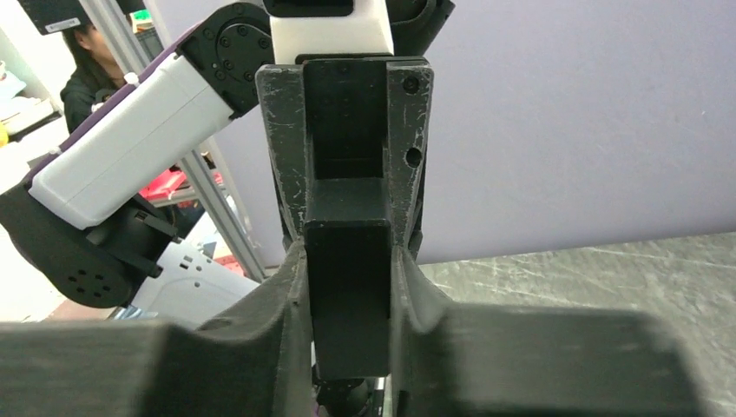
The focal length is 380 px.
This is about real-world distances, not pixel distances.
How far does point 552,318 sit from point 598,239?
2.376 feet

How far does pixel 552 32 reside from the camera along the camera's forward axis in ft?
1.613

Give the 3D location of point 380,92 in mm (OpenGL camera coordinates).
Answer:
(3, 53, -173)

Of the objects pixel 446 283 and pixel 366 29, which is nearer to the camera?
pixel 366 29

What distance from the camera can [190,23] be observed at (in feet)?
1.781

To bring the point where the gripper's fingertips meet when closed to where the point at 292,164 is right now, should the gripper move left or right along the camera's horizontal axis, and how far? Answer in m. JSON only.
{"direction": "left", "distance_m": 0.033}

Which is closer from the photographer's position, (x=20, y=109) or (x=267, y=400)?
(x=267, y=400)

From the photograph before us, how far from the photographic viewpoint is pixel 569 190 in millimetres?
621

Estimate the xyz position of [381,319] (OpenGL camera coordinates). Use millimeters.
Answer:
(2, -40, -135)

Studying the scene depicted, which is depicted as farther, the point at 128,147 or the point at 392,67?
the point at 128,147

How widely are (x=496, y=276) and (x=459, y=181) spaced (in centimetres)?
17.6

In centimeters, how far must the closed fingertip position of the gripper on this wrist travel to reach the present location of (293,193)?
4.8

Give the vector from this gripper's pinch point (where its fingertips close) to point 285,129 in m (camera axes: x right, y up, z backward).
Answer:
(-0.035, 0.054, -0.022)

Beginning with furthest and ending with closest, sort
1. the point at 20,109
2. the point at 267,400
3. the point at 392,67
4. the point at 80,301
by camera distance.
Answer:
the point at 20,109, the point at 80,301, the point at 392,67, the point at 267,400

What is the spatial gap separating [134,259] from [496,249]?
58.2 centimetres

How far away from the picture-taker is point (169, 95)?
25.9 centimetres

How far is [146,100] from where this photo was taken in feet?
0.858

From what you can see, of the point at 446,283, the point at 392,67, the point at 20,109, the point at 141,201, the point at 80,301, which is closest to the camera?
the point at 392,67

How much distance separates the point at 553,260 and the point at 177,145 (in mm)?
597

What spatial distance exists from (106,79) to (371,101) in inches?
58.67

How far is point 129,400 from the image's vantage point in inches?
1.35

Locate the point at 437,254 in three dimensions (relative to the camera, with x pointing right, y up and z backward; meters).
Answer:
(0.121, -0.092, -0.734)

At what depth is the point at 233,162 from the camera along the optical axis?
0.673m

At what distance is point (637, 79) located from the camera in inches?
20.12

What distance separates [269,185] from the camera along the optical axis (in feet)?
2.274

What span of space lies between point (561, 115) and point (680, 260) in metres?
0.298

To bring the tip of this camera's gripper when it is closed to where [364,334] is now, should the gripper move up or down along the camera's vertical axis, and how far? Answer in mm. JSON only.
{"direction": "down", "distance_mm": 28}
